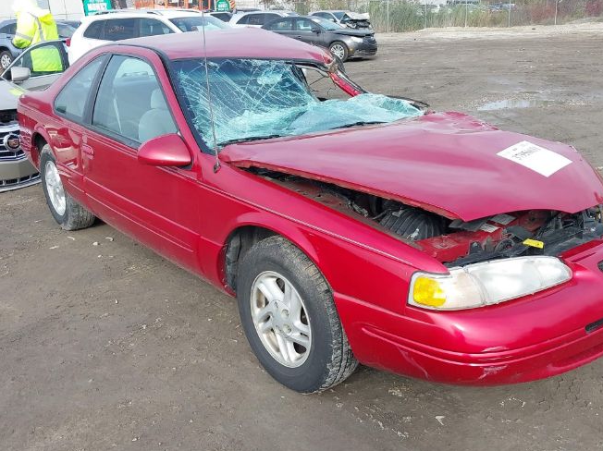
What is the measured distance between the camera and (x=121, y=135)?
3702 millimetres

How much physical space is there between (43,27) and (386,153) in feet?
33.7

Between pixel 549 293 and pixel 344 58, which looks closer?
pixel 549 293

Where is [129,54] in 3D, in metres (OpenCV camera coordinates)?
(-1.06, -1.06, 3.79)

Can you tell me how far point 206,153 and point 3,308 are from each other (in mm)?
1833

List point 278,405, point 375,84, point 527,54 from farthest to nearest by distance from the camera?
1. point 527,54
2. point 375,84
3. point 278,405

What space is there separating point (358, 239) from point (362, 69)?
14171 mm

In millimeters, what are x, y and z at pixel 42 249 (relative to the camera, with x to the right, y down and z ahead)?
(-2023, 194, 4739)

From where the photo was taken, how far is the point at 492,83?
38.7 ft

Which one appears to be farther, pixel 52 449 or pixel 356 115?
pixel 356 115

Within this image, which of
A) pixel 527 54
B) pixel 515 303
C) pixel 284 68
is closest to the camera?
pixel 515 303

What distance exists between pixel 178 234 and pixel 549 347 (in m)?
2.02

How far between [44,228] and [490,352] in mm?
4275

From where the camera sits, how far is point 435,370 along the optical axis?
217cm

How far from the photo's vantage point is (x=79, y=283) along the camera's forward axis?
4.10m

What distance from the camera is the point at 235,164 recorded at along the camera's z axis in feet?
9.42

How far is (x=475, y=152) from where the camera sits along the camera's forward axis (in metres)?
2.64

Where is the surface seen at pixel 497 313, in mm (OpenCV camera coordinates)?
(710, 320, 2110)

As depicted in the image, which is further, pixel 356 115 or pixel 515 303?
pixel 356 115

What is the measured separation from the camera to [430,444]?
2.41 meters

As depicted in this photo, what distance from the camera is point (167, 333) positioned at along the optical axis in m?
3.39

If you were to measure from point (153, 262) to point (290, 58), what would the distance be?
1.74 m

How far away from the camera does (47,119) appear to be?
4642 mm
